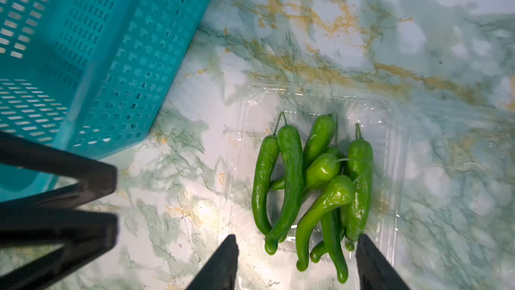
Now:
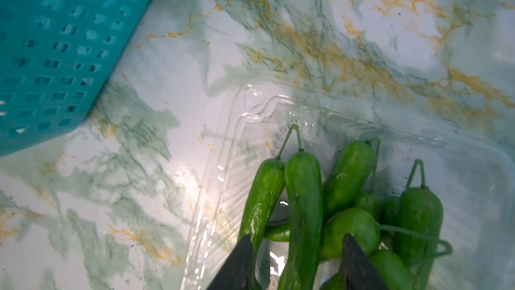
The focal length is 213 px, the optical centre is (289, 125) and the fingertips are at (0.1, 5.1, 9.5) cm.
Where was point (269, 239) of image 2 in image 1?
[272, 189]
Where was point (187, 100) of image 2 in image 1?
[212, 111]
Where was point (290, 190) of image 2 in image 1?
[282, 148]
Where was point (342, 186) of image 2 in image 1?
[315, 142]
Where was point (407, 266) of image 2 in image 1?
[353, 179]
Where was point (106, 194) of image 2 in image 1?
[162, 184]
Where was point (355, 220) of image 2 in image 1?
[323, 158]
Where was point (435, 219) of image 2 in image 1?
[367, 154]
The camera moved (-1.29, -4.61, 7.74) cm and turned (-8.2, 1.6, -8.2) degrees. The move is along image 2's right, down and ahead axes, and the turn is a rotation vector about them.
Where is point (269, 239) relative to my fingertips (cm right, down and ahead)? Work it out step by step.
Same point in image 1: (272, 189)
Lens distortion: small
Corrected for the turn = (272, 189) rotated by (8.2, -1.6, 8.2) degrees = (260, 154)
Parallax in y = 154 − 239 = -85 px
Pixels from centre = 154 − 125 = 29 px
Depth = (focal length × move down − pixels from centre × move ahead) ÷ parallax = (213 × (-4.61) − 29 × 7.74) ÷ (-85) = (-981.93 − 224.46) ÷ (-85) = -1206.39 ÷ (-85) = 14.2 cm
Right of the camera ≈ -1.4 cm
Down from the camera ≈ 7.1 cm
From the fingertips = (right, down, depth) − fingertips = (-1.4, 7.1, 14.2) − (0.1, 5.1, 9.5) = (-1.5, 2.0, 4.7) cm
Is that point where the fingertips would close? no
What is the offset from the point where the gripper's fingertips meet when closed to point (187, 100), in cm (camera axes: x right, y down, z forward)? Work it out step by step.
Same point in image 1: (212, 111)
Lens distortion: small
Corrected for the turn = (212, 111) rotated by (8.2, -1.6, 8.2) degrees = (208, 68)
Parallax in y = 68 − 100 = -32 px
Pixels from centre = 68 − 125 = -57 px
Depth = (focal length × move down − pixels from centre × move ahead) ÷ parallax = (213 × (-4.61) − (-57) × 7.74) ÷ (-32) = (-981.93 − (-441.18)) ÷ (-32) = -540.75 ÷ (-32) = 16.9 cm
Right of the camera = (x − centre x) × depth ÷ focal length = (187 − 289) × 16.9 ÷ 213 = -8.1 cm
Down from the camera = (y − centre y) × depth ÷ focal length = (100 − 125) × 16.9 ÷ 213 = -2.0 cm
From the fingertips = (right, down, depth) − fingertips = (-8.1, -2.0, 16.9) − (0.1, 5.1, 9.5) = (-8.2, -7.1, 7.4) cm
Is that point where the fingertips would close? no
